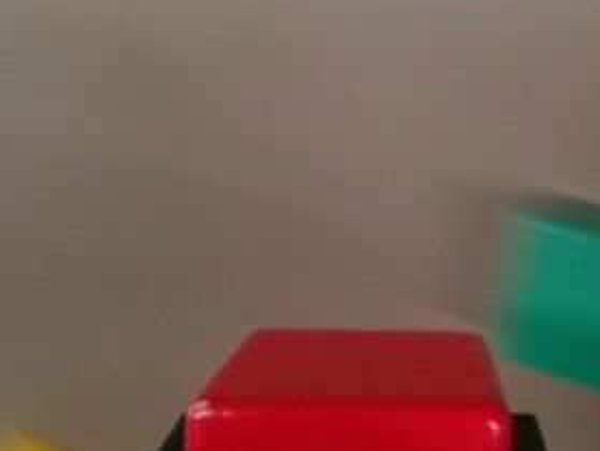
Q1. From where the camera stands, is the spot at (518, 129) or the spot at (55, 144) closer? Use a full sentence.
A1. Out of the spot at (518, 129) and the spot at (55, 144), closest to the camera is the spot at (518, 129).

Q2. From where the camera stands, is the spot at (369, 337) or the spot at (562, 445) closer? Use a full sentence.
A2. Out of the spot at (369, 337) and the spot at (562, 445), closest to the camera is the spot at (369, 337).

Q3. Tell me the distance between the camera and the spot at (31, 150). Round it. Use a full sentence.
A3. The estimated depth of the spot at (31, 150) from the camera is 40 cm.

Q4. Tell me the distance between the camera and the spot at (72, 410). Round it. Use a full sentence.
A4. As far as I can tell, the spot at (72, 410) is 41 cm from the camera.

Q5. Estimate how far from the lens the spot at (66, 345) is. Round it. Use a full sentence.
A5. The photo places the spot at (66, 345) at a depth of 41 cm.

